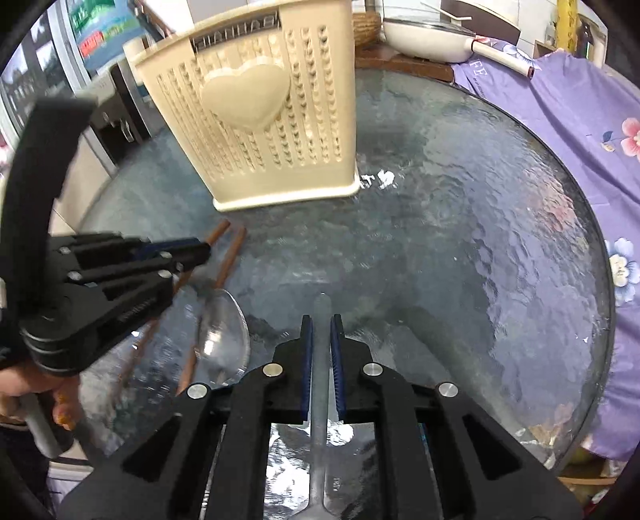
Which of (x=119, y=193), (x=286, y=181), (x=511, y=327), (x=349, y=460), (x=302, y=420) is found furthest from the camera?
(x=119, y=193)

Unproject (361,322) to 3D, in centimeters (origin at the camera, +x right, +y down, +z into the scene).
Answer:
(2.5, 3.9, 14.2)

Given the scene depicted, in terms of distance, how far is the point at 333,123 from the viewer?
144 mm

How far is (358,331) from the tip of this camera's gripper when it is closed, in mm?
25

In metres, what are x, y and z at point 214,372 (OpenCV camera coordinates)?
(-0.065, 0.071, 0.130)

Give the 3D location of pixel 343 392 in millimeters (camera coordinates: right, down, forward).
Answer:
(8, 43, 71)

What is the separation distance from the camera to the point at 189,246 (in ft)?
0.515

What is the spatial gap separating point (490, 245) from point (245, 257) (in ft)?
0.619

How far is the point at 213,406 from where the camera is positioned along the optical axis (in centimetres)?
6.3

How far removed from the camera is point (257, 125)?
0.143 meters

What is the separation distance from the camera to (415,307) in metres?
0.142

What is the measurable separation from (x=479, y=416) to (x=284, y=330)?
0.388 ft

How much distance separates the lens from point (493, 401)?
100 millimetres

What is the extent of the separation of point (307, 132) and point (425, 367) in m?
0.166

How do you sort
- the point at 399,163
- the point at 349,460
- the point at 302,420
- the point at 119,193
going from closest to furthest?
the point at 302,420
the point at 349,460
the point at 399,163
the point at 119,193

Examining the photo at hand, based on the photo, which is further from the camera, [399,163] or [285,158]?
[399,163]

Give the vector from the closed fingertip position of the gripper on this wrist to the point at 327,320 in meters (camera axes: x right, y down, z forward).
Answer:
(0.003, -0.001, 0.008)

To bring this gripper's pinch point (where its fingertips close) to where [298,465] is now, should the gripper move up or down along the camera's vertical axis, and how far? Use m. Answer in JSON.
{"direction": "down", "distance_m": 0.078}

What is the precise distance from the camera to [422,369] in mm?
121

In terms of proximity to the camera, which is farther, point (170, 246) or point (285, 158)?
point (285, 158)

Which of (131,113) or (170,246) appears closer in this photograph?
(170,246)

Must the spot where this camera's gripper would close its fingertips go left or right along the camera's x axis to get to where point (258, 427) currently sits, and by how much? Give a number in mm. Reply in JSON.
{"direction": "left", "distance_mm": 17}

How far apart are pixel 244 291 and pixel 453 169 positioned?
0.718 feet

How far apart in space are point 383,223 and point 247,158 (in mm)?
113

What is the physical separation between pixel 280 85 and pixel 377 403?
16.1 cm

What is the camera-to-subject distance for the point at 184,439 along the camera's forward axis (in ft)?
0.143

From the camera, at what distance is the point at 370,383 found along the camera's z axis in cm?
7.2
